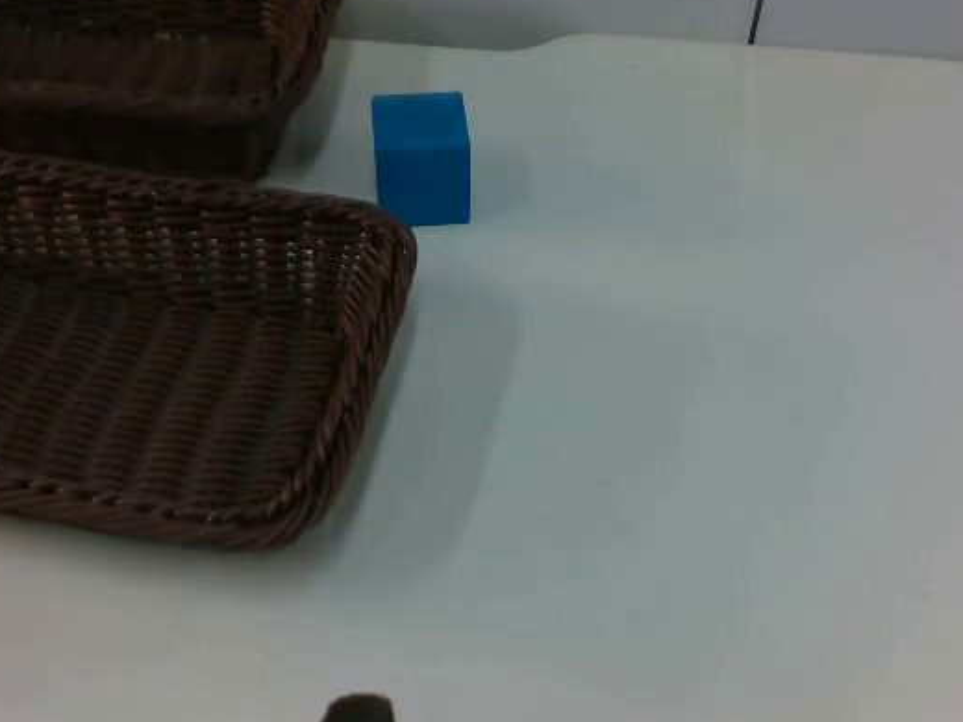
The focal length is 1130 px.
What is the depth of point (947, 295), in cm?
56.8
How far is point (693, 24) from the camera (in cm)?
71.4
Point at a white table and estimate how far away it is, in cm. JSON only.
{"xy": [726, 452], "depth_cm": 50.2}
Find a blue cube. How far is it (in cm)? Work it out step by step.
Location: (421, 154)
Edges: (419, 93), (426, 224)
Apparent span = √((426 - 419)² + (224 - 93)²) = 131 px
Actual span ≈ 6.7 cm
Distance = focal length · actual span / apparent span = 1130 · 6.7 / 131 = 57.8 cm
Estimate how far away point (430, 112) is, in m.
0.59
